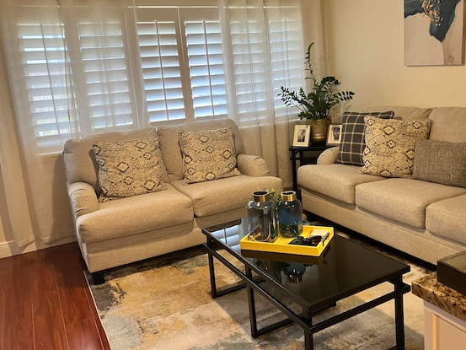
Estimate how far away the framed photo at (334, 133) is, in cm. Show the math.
Endpoints: (335, 124), (333, 145)
Real size ≈ 20.6 cm
Apparent size = sqrt((335 - 333)^2 + (145 - 124)^2) = 21 px
Focal length ≈ 460 px
Depth = focal length * real size / apparent size = 460 * 20.6 / 21 = 451.2 cm
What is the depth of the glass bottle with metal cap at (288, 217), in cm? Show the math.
Endpoints: (288, 190), (292, 238)
Real size ≈ 25.1 cm
Apparent size = sqrt((292 - 288)^2 + (238 - 190)^2) = 48 px
Depth = focal length * real size / apparent size = 460 * 25.1 / 48 = 240.5 cm
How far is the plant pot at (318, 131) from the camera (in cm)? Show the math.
Endpoints: (320, 119), (320, 145)
Real size ≈ 25.1 cm
Apparent size = 145 - 119 = 26 px
Depth = focal length * real size / apparent size = 460 * 25.1 / 26 = 444.1 cm
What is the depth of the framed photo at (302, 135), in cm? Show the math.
Endpoints: (301, 124), (301, 147)
Real size ≈ 22.3 cm
Apparent size = 147 - 124 = 23 px
Depth = focal length * real size / apparent size = 460 * 22.3 / 23 = 446.0 cm
